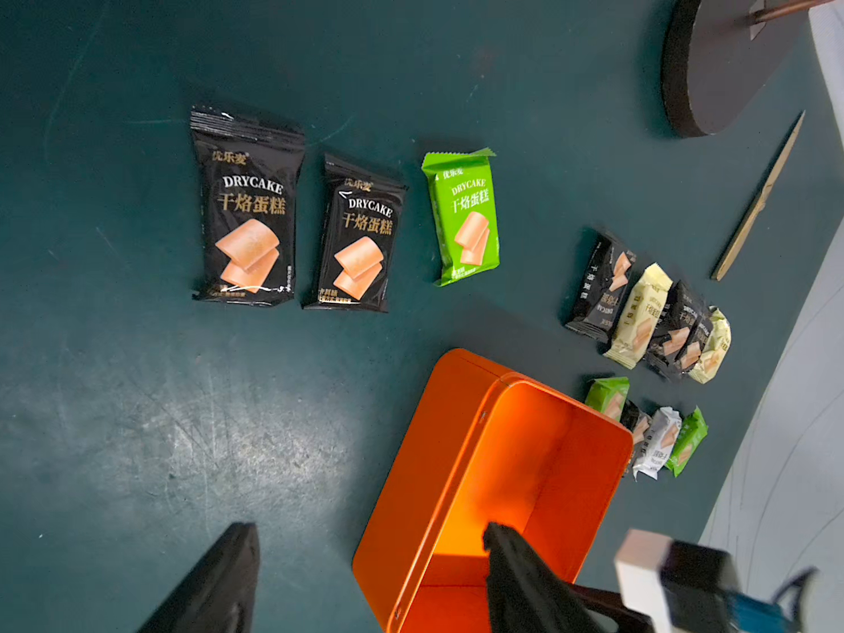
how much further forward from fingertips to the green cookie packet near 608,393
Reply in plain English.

The green cookie packet near 608,393: 0.233 metres.

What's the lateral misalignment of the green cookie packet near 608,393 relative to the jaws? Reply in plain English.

Estimate: 0.220 metres right.

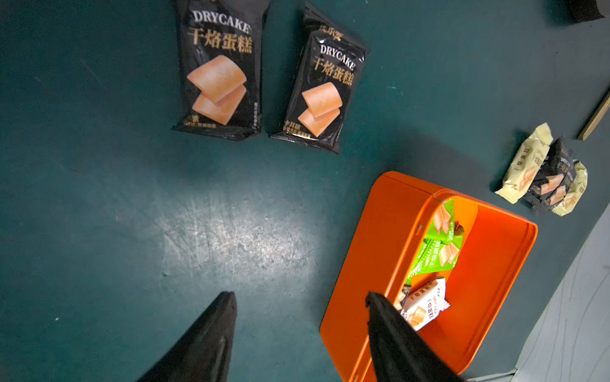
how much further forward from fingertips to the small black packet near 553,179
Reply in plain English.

The small black packet near 553,179: 0.190 metres.

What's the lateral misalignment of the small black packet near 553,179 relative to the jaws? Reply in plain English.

Estimate: 0.331 metres right.

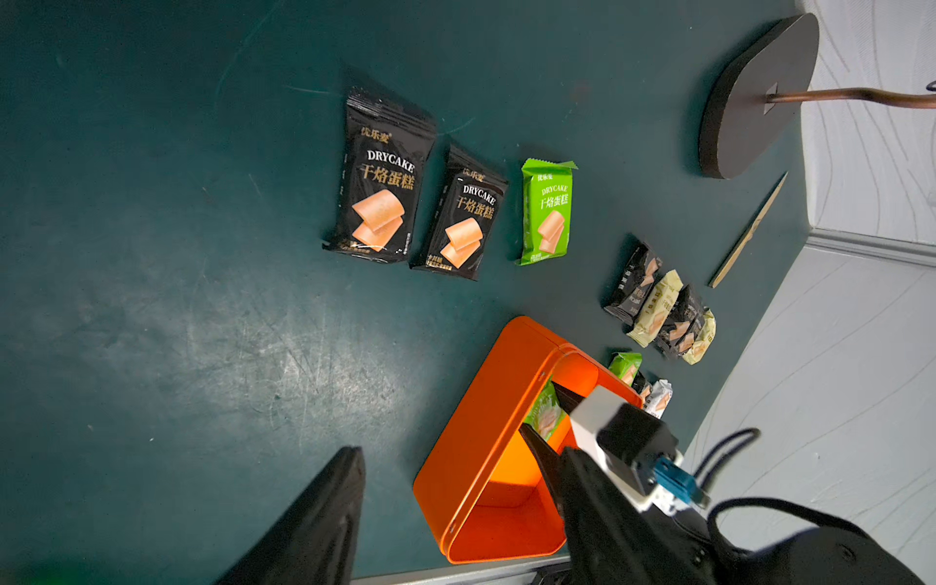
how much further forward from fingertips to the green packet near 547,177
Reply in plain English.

The green packet near 547,177: 0.186 metres.

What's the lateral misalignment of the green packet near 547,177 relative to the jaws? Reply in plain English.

Estimate: 0.062 metres right.

